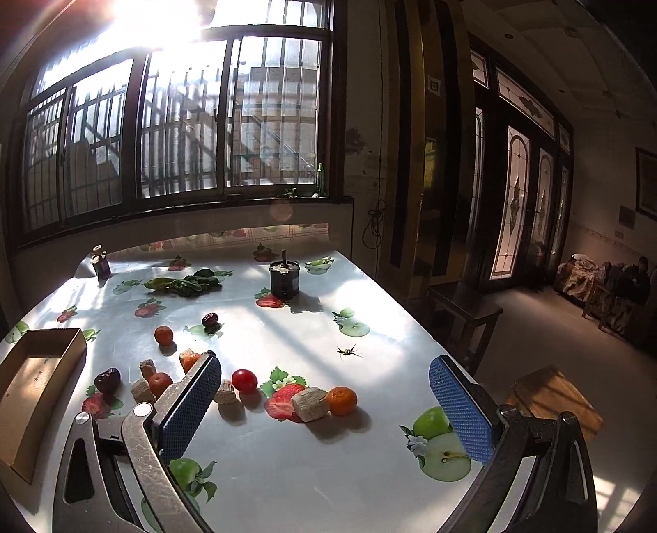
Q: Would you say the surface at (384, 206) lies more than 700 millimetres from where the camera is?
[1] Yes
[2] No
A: 1
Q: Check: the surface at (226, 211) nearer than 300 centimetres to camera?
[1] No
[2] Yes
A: 2
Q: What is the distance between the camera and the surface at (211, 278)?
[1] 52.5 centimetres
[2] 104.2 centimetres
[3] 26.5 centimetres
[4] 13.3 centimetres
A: 1
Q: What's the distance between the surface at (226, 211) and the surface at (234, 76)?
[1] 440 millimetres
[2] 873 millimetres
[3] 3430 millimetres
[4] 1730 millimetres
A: 2
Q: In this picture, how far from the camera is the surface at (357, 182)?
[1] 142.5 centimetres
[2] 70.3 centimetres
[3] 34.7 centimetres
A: 1
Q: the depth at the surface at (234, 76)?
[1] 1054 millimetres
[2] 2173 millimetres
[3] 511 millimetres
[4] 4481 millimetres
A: 1
